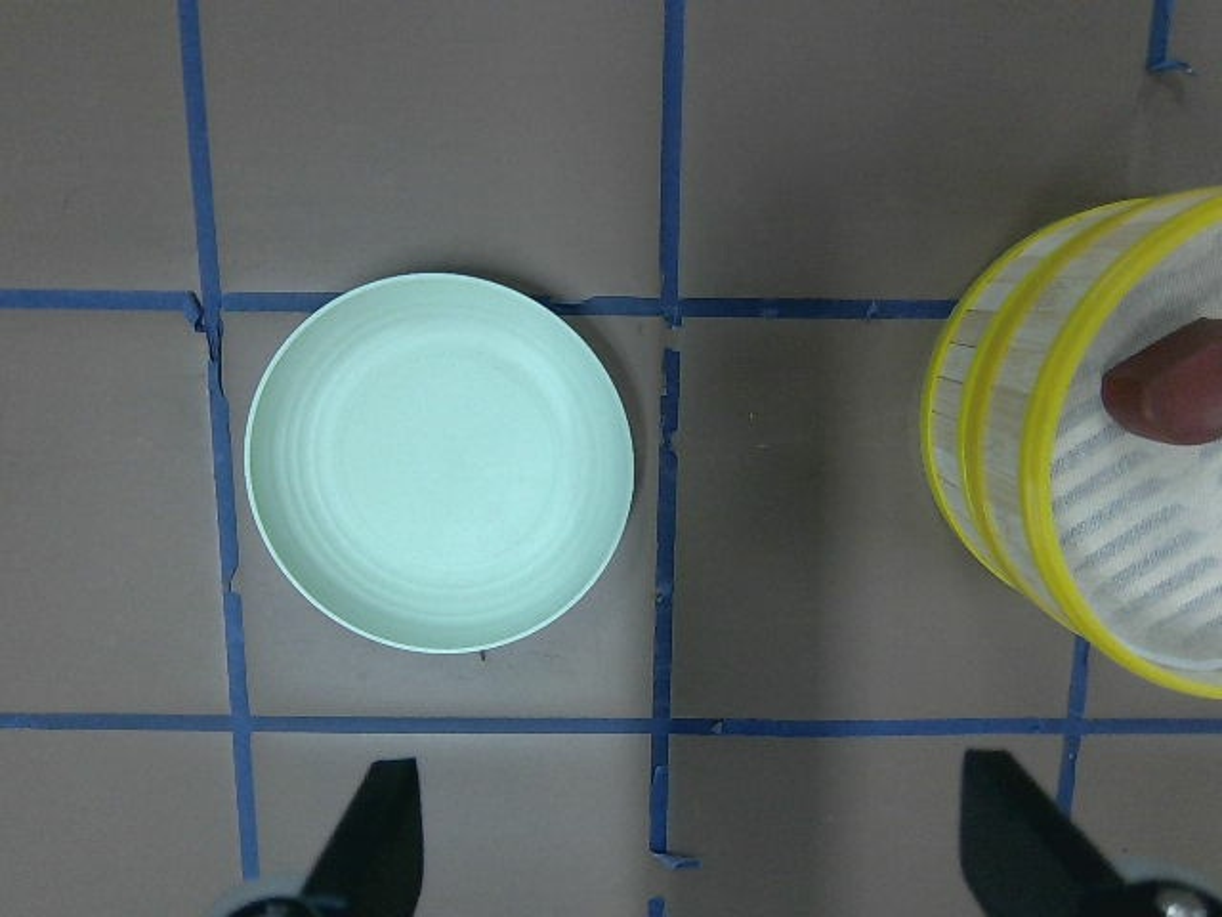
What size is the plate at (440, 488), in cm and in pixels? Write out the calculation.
Real size ≈ 20.2 cm
Edges: (245, 463), (634, 463)
Apparent size = 634 − 245 = 389 px
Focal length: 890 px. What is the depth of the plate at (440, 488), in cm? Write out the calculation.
Distance from the camera = focal length × real size / apparent size = 890 × 20.2 / 389 = 46.2 cm
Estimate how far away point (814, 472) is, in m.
0.490
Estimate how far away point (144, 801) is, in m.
0.521
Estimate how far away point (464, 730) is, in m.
0.516
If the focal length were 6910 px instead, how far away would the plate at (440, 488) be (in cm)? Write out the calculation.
Distance from the camera = focal length × real size / apparent size = 6910 × 20.2 / 389 = 358.8 cm
